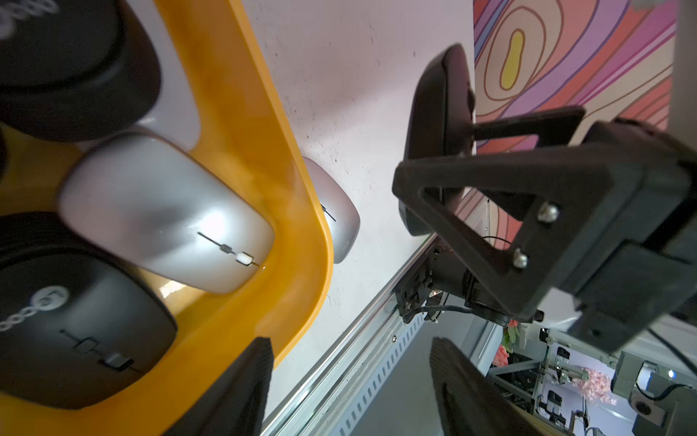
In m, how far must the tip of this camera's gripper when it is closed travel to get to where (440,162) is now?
0.08

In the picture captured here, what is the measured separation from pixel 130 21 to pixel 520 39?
1.879 ft

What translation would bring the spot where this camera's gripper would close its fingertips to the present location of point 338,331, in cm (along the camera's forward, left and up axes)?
(18.2, 1.2, -7.4)

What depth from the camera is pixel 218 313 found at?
17.5 centimetres

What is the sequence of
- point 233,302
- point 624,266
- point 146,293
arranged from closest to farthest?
1. point 624,266
2. point 146,293
3. point 233,302

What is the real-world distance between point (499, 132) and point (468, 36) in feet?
1.18

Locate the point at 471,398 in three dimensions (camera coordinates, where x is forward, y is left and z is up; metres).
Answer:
(0.065, -0.033, -0.046)

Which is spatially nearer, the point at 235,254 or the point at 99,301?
the point at 99,301

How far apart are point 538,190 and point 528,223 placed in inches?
0.65

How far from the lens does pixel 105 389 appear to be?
0.411 ft

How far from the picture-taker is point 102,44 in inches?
3.24

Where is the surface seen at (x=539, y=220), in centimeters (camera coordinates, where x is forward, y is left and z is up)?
(9.1, -7.2, -0.2)

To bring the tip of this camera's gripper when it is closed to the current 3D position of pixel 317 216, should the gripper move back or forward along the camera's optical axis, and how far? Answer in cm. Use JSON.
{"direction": "forward", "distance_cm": 5.7}

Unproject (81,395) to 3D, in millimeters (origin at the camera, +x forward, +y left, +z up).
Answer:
(118, 130, -82)

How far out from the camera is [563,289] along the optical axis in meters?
0.09

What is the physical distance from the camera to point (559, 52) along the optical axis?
412 mm

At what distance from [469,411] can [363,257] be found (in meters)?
0.22

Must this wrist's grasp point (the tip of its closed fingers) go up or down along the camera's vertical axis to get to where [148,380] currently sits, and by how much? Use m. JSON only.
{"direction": "down", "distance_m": 0.041}

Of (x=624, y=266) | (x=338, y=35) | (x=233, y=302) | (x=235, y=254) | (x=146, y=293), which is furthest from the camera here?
(x=338, y=35)

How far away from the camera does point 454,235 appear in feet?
0.38

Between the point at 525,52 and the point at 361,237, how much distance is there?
1.502ft

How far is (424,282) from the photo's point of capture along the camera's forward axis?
379 millimetres

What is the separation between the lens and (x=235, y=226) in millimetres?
148

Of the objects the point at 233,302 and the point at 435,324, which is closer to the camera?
the point at 233,302

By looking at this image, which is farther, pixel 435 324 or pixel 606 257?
pixel 435 324

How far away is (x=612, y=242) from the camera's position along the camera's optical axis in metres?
0.08

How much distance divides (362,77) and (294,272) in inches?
7.60
